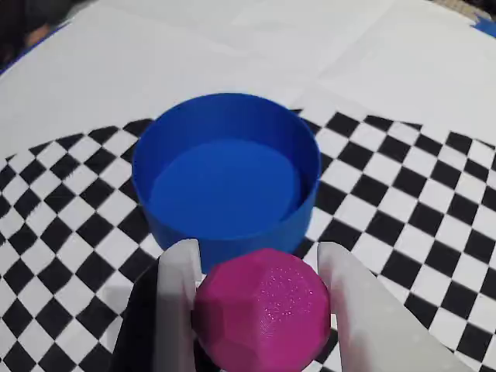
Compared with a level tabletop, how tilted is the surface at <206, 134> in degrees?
87 degrees
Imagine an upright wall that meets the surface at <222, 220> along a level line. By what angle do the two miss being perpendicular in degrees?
2 degrees
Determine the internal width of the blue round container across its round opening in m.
0.10 meters
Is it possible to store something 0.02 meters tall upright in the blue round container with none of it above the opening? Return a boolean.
true
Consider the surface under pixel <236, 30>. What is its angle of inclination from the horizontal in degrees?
0 degrees
